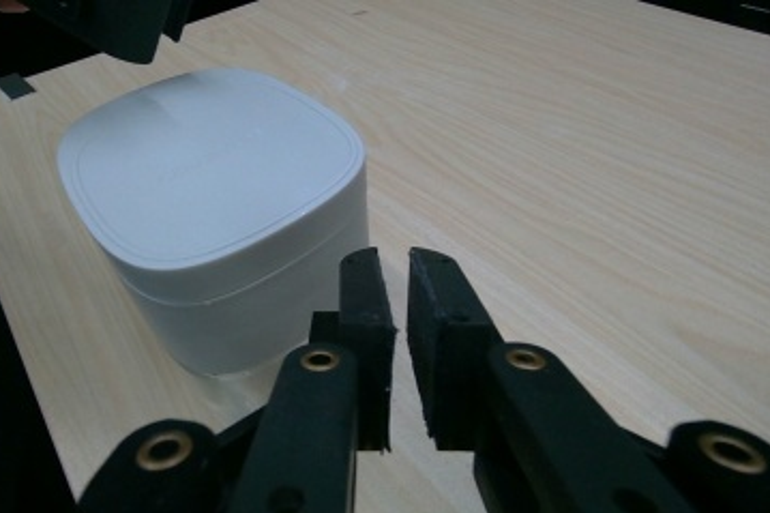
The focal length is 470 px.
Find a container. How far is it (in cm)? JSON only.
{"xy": [213, 166], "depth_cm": 12.3}
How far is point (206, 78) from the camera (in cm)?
15.4
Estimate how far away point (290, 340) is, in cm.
12.6
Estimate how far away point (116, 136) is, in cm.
13.4
